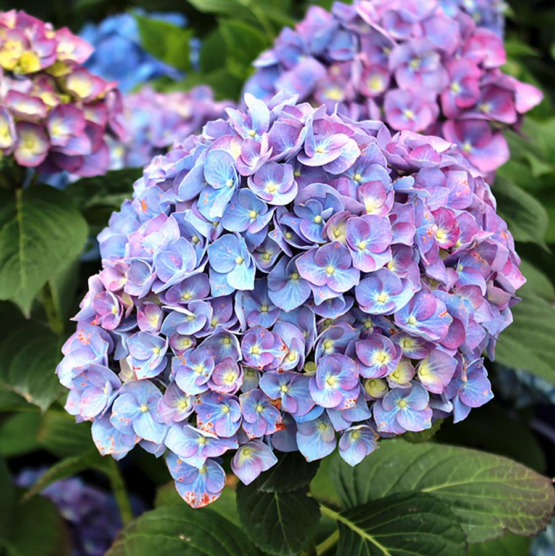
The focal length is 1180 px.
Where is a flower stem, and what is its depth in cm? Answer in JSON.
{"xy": [119, 492], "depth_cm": 62.6}
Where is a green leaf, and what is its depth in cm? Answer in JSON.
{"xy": [181, 534], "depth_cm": 48.4}
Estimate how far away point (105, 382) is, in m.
0.417
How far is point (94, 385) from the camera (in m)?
0.419
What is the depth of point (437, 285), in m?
0.418
